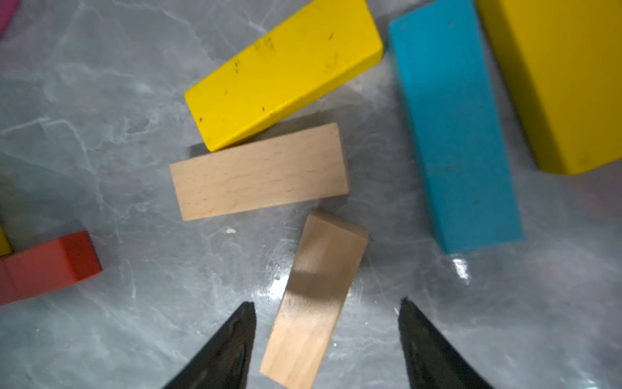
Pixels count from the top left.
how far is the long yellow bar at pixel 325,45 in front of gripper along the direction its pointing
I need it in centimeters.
approx. 4.4 centimeters
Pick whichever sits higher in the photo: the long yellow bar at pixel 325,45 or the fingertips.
the long yellow bar at pixel 325,45
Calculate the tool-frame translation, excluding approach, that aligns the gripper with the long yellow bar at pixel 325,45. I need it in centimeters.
right by 0.2 centimeters, then up by 9.8 centimeters
